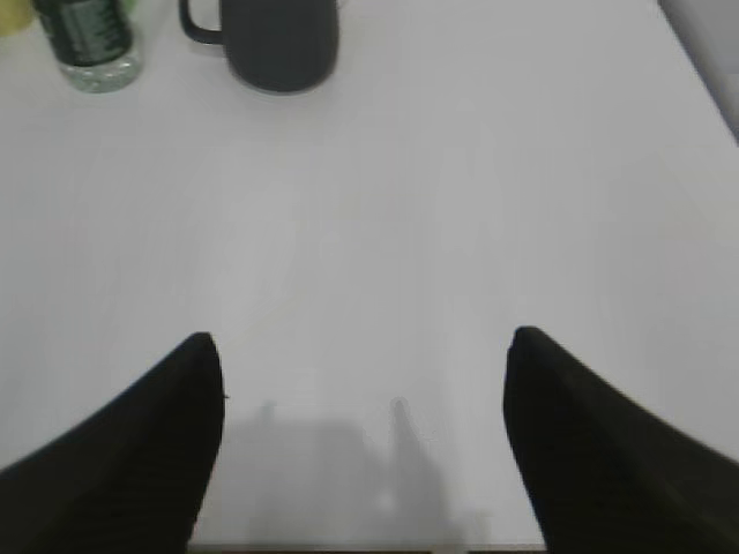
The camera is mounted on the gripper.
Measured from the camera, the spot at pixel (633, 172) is 40 cm away.
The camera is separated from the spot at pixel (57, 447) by 8 cm.
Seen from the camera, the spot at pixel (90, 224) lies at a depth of 35 cm.
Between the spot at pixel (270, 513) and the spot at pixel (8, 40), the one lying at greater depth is the spot at pixel (8, 40).
